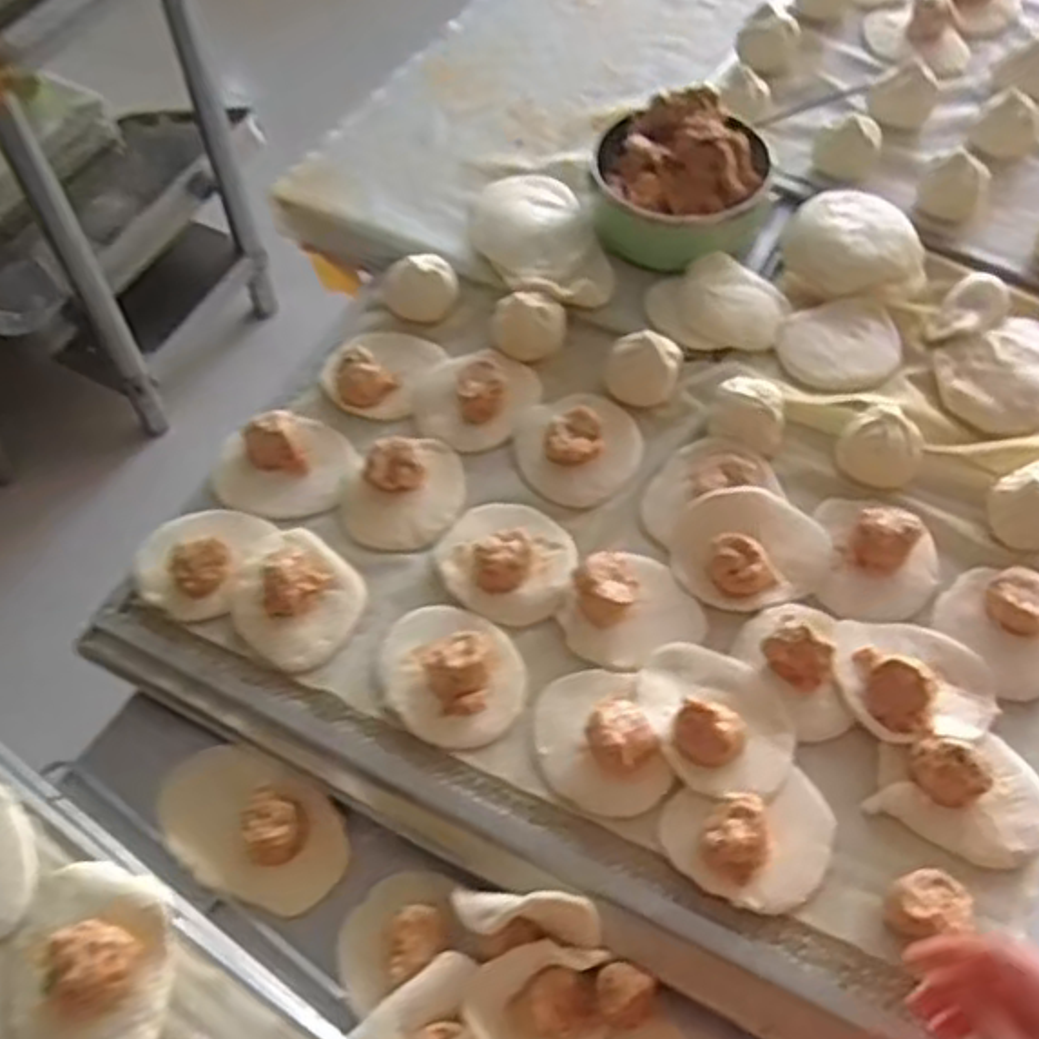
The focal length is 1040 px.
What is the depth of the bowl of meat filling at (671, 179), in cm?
85.2
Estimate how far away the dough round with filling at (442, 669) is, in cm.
66.0
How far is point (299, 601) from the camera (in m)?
0.672
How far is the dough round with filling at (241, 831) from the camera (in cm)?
65.3
